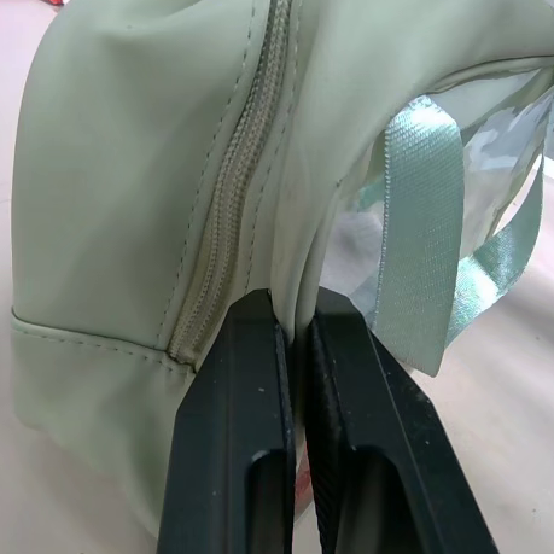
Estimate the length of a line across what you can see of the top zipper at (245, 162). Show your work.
Actual span: about 8.0 cm
Edge pixels: (187, 363), (290, 10)
Span in pixels = sqrt((290 - 187)^2 + (363 - 10)^2) = 368 px
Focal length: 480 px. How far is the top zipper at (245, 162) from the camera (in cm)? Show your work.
Depth = focal length * actual span / span in pixels = 480 * 8.0 / 368 = 10.4 cm
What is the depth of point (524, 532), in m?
0.19
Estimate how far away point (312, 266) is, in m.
0.08
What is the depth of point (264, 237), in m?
0.10
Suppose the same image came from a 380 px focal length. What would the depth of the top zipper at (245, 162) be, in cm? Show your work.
Depth = focal length * actual span / span in pixels = 380 * 8.0 / 368 = 8.3 cm
